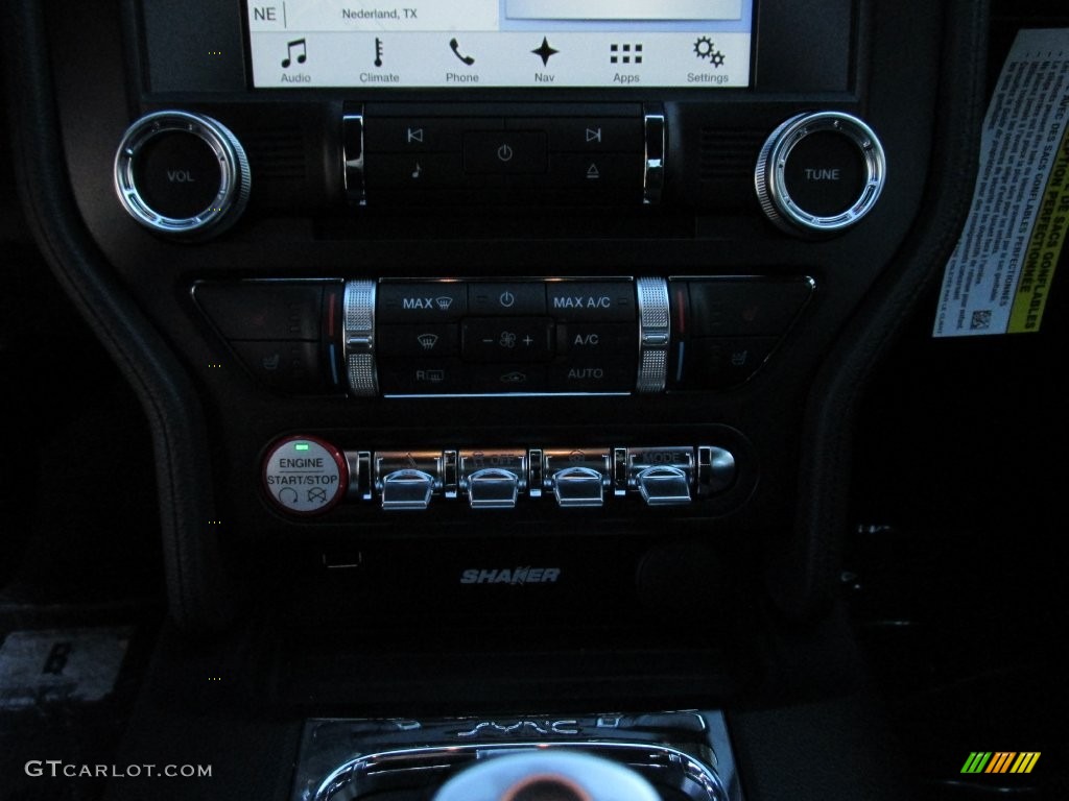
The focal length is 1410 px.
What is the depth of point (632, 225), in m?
0.498
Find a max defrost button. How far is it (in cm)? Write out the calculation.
Pixel: (421, 302)
Edges: (379, 304), (466, 300)
Apparent span = sqrt((466 - 379)^2 + (304 - 300)^2) = 87 px
Actual span ≈ 3.0 cm
Distance from the camera = focal length * actual span / apparent span = 1410 * 3.0 / 87 = 48.6 cm
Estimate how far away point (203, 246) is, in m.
0.488
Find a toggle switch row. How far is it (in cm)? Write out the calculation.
Pixel: (491, 476)
Edges: (263, 479), (735, 472)
Apparent span = sqrt((735 - 263)^2 + (479 - 472)^2) = 472 px
Actual span ≈ 16.9 cm
Distance from the camera = focal length * actual span / apparent span = 1410 * 16.9 / 472 = 50.5 cm
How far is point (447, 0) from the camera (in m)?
0.472
